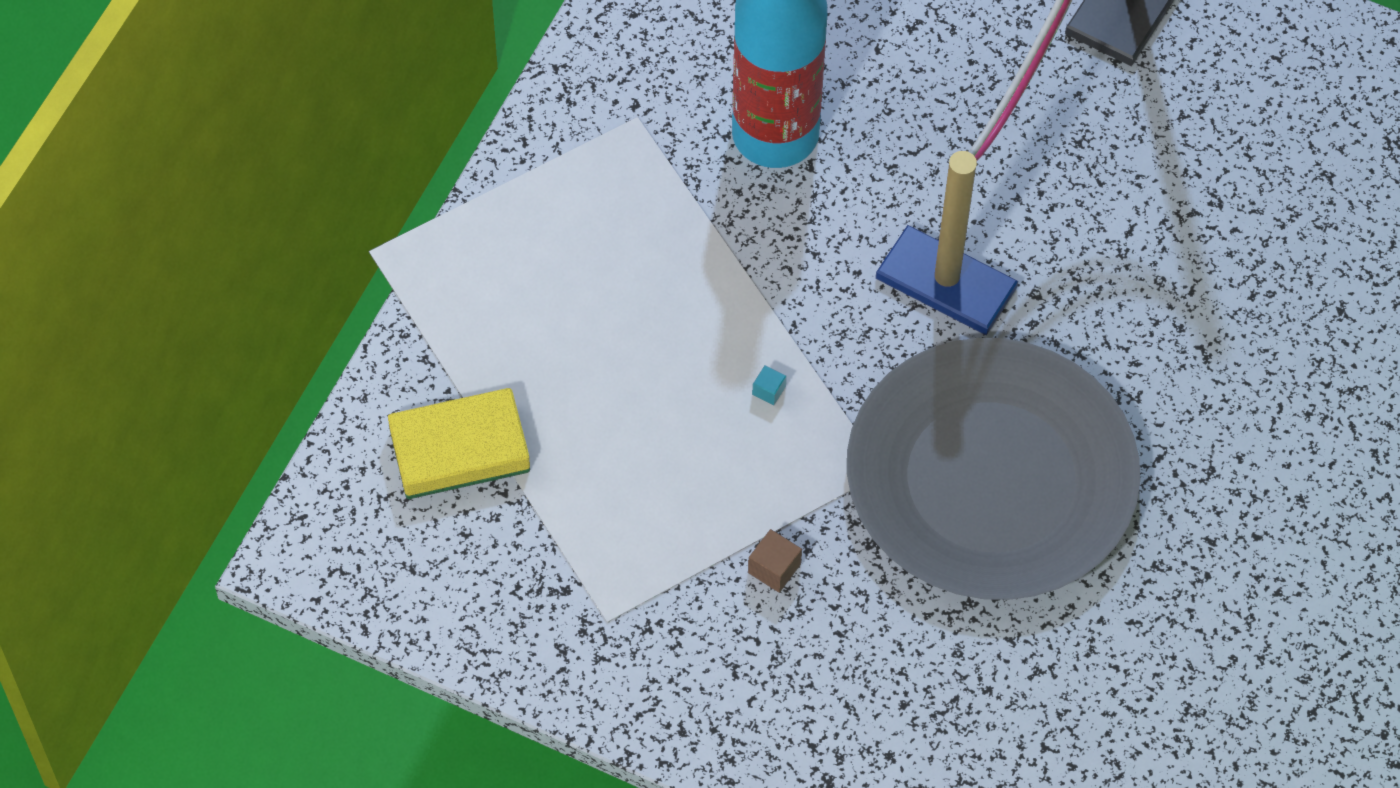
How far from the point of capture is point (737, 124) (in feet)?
9.764

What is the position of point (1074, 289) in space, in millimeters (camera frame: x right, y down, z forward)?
(316, -88, 2945)

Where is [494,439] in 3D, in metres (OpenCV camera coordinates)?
(-0.167, 0.037, 2.840)

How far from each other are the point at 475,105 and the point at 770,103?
1.020 m

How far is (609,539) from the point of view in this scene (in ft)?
9.283

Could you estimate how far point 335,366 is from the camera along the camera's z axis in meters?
3.723

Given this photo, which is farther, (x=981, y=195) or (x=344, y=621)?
(x=981, y=195)

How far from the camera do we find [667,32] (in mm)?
3065

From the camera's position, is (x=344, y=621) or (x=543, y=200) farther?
(x=543, y=200)

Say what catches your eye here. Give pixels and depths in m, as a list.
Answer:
- cube (774,560): 2.789 m

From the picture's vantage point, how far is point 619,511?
111.87 inches

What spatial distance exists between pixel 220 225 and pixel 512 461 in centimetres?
57.4

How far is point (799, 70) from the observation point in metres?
2.871

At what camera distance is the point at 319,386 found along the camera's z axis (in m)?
3.712

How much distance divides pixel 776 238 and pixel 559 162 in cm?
20.0

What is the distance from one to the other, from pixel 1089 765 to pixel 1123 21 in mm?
696

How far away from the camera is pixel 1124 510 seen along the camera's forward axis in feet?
9.257
